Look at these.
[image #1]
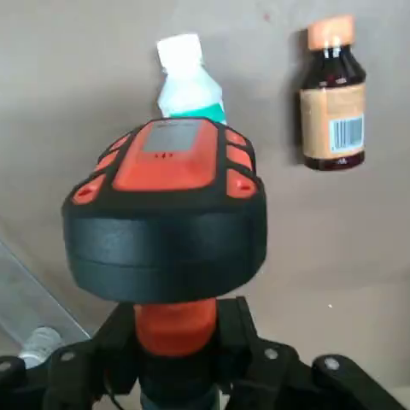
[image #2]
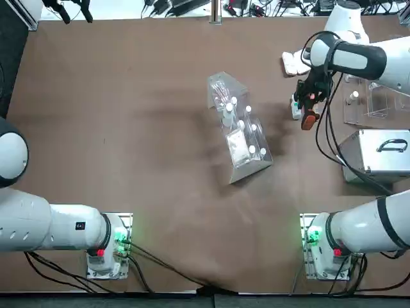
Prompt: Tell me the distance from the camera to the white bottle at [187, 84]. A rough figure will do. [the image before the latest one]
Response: 9 in

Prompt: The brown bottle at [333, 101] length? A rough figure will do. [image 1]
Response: 4 in

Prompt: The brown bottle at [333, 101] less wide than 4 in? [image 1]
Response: yes

